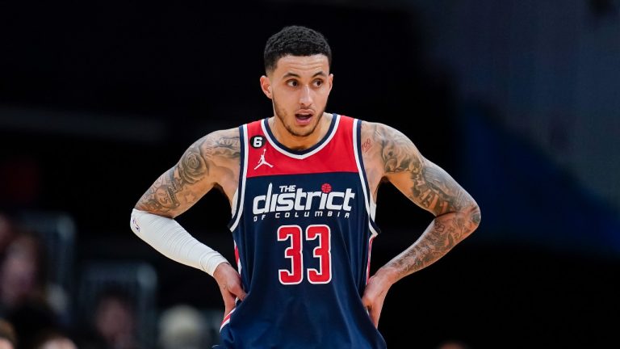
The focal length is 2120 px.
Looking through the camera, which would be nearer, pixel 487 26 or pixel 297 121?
pixel 297 121

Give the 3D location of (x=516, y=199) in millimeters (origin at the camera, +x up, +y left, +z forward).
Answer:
(-288, -2416, 24797)

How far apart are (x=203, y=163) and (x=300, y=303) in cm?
110

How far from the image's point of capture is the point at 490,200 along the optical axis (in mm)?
25859

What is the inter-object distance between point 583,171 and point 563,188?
3.00 ft

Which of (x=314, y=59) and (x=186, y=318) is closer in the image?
(x=314, y=59)

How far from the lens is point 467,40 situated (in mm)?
26453

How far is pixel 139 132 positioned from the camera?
92.6 feet

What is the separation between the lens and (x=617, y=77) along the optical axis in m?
20.5

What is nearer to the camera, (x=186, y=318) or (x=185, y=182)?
(x=185, y=182)

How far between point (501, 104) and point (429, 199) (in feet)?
45.8

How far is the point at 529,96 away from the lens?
24047 millimetres

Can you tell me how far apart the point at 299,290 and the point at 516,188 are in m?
14.3

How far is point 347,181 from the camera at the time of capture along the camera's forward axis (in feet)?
35.6

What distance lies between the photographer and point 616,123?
810 inches

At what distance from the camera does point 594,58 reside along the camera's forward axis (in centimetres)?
2144

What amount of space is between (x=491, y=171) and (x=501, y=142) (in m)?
0.51

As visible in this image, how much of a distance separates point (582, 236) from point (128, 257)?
302 inches

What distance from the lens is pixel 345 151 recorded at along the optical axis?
11.0 meters

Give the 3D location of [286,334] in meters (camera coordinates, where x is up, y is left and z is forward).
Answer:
(-0.80, 0.12, 10.59)

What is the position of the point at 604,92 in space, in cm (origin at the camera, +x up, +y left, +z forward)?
(82, -295, 2120)
